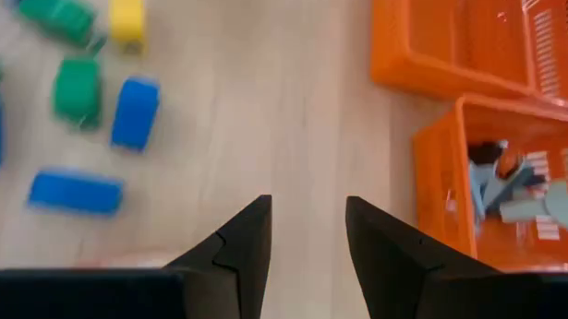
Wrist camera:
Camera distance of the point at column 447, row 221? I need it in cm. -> 20.2 centimetres.
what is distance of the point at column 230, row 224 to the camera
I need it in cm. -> 7.9 centimetres.
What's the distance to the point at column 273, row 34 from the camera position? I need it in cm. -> 22.0 centimetres.
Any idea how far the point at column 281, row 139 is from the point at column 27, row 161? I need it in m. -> 0.145 metres.
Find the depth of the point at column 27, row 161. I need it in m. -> 0.158 metres.
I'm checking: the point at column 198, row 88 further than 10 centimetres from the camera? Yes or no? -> Yes.
